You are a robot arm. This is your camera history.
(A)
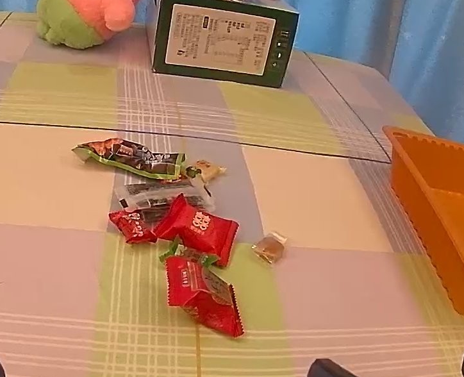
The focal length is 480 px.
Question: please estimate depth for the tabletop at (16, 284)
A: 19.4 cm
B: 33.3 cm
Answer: B

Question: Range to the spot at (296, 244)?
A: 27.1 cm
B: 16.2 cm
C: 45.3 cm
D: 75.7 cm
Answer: C

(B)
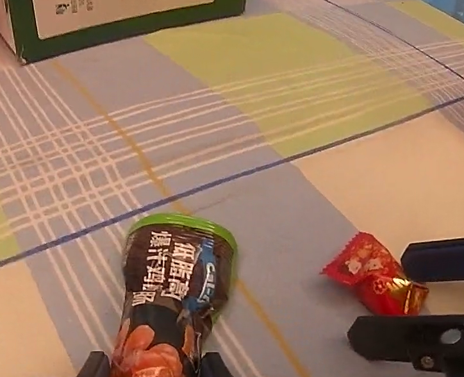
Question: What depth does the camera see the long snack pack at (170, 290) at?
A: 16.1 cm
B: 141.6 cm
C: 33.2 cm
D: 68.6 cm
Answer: A

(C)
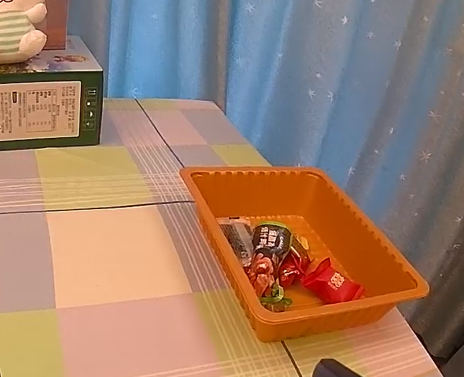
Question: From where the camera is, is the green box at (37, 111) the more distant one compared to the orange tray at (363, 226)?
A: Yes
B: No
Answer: A

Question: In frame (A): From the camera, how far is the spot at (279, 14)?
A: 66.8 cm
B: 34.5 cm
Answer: A

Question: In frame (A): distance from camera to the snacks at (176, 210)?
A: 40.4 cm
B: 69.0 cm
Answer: A

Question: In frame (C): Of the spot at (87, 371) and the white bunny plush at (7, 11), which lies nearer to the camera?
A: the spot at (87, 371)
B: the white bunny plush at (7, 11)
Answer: A

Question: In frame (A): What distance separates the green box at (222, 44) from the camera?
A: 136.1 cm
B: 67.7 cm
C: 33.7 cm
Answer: B

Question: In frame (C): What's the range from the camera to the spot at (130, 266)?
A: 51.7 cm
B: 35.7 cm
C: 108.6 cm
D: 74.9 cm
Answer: A

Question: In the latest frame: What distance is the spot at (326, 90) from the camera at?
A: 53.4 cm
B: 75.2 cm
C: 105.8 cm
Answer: C

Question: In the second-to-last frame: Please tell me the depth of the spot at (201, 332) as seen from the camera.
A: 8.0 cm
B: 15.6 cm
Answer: B

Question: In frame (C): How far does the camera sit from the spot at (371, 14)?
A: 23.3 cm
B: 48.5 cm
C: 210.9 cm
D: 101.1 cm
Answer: D

